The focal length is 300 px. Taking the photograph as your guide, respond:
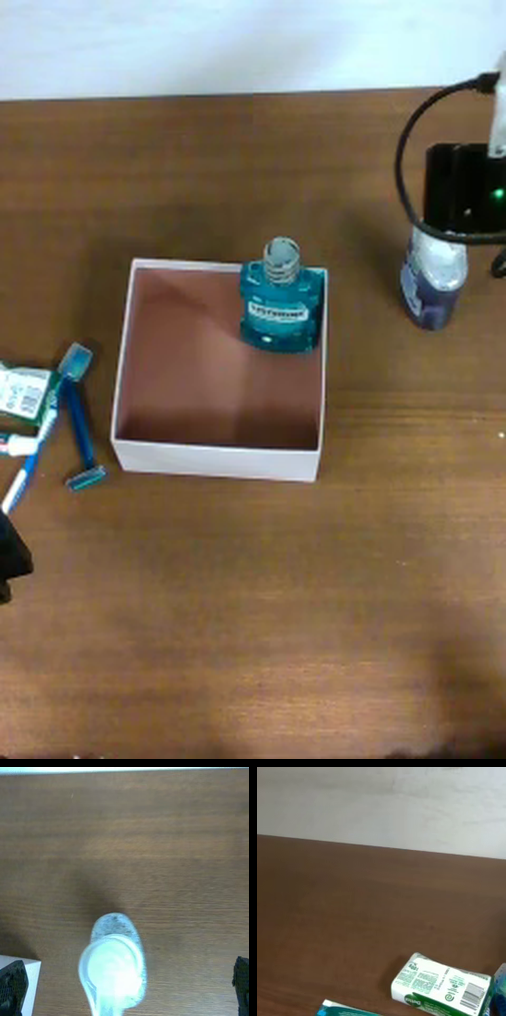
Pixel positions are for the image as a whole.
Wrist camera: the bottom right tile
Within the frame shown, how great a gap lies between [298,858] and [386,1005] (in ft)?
1.259

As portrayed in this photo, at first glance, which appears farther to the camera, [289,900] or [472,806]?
[472,806]

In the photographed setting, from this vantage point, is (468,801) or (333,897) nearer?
(333,897)

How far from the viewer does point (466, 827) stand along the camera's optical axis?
1.908 ft

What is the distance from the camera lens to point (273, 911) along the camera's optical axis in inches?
17.40

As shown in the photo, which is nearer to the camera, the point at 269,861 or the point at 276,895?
the point at 276,895

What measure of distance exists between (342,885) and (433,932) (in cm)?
18.4

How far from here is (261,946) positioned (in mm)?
377

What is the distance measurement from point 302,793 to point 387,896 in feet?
1.045

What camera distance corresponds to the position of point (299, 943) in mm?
381

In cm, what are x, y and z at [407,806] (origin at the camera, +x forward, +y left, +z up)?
(59.1, -5.1, 17.0)

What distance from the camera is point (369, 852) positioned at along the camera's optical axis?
623 millimetres

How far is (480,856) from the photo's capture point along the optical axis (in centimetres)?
60.4

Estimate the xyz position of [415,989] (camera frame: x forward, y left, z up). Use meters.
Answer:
(0.282, -0.032, -0.092)

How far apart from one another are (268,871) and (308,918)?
0.575 ft

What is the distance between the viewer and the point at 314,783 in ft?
2.014

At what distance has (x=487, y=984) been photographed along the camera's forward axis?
27.5 cm

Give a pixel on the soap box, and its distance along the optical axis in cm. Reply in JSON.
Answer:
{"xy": [440, 987], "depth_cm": 27.7}
